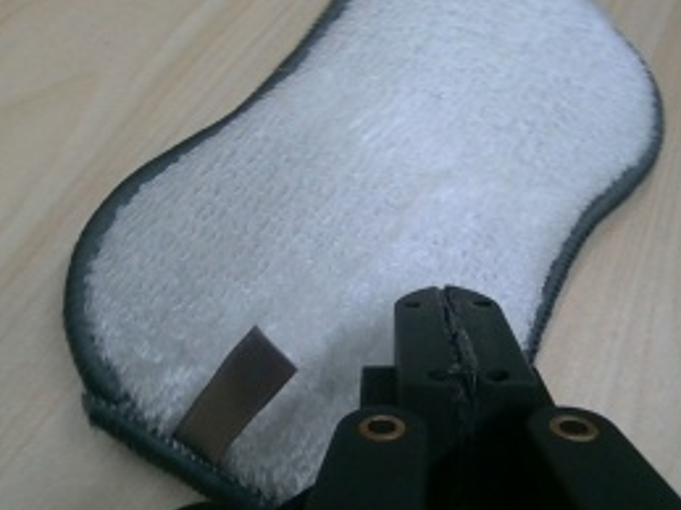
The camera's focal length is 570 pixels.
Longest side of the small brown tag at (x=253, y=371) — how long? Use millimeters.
That's around 26 mm.
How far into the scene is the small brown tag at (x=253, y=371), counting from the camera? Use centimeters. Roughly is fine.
The small brown tag at (x=253, y=371) sits about 12 cm away.
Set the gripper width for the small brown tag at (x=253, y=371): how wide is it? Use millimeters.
I'd say 11 mm.
